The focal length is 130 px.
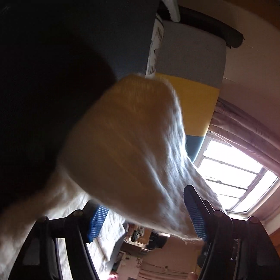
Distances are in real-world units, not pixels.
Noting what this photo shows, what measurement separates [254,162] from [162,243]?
238.6 cm

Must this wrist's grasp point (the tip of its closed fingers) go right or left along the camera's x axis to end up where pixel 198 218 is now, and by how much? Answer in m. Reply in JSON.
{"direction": "right", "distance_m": 0.032}

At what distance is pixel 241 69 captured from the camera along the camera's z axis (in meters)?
0.710

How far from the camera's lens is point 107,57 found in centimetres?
14.4

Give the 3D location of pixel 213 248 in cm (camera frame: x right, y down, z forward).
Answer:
(3.5, 5.2, 4.0)

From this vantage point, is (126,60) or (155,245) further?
(155,245)

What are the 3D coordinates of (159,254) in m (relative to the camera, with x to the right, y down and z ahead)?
(0.391, 2.559, 2.124)

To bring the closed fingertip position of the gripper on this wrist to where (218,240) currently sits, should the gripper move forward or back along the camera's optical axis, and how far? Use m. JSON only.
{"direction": "back", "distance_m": 0.084}

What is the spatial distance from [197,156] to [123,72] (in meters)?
1.328

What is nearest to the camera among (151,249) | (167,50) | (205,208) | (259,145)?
(205,208)

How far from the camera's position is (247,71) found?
69.2 cm

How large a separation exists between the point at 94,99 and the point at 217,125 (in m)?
1.019

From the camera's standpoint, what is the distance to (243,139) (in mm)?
844

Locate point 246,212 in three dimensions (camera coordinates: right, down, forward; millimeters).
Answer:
(1784, 1184, 1422)

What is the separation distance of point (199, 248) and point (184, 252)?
1.342 ft

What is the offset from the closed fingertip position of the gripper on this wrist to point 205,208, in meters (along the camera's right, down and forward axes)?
(0.038, 0.003, -0.052)

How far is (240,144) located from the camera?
86.0 cm

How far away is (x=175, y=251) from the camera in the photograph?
2153 mm

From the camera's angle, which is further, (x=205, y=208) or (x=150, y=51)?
(x=150, y=51)

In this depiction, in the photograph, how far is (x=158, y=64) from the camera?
68.4 cm

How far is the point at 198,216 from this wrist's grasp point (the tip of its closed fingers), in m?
0.063

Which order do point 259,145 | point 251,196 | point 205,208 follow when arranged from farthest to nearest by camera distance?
point 251,196 > point 259,145 > point 205,208

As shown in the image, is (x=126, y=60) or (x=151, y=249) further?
(x=151, y=249)

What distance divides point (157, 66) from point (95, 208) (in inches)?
31.23

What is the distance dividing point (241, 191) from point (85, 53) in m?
2.044

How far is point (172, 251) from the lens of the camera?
216.0cm

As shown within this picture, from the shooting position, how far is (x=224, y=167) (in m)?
1.271
